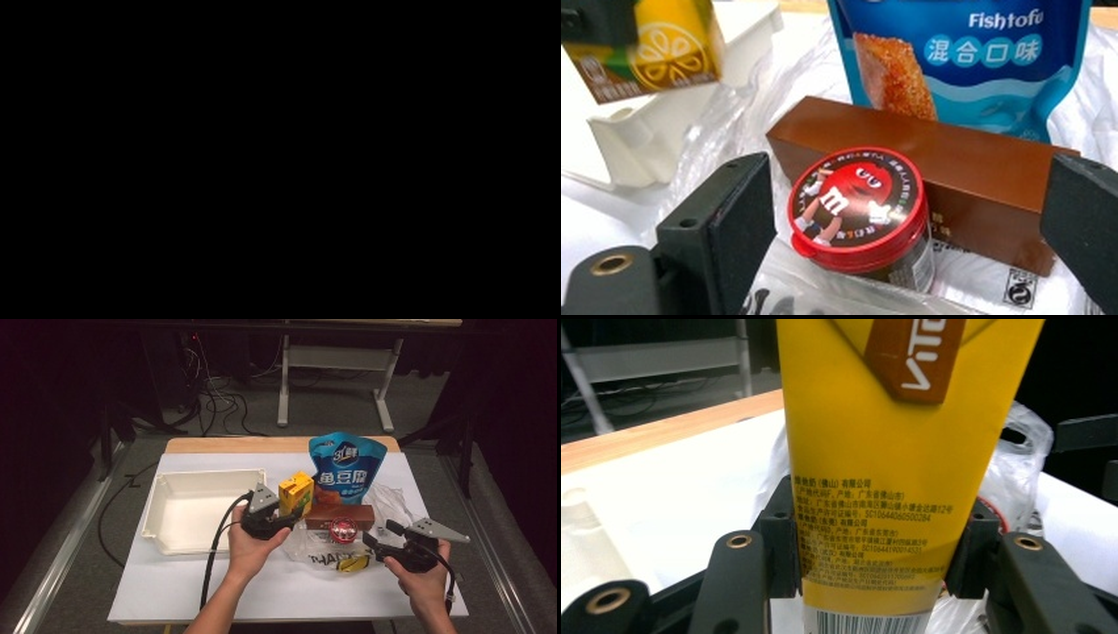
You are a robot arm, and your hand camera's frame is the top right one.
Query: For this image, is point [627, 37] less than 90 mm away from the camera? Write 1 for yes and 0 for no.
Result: 0
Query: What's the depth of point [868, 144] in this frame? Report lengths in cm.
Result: 23.1
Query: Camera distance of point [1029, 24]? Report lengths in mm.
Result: 178
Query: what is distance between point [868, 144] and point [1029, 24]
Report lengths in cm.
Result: 10.7
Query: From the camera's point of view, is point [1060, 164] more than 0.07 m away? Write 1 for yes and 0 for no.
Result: 1
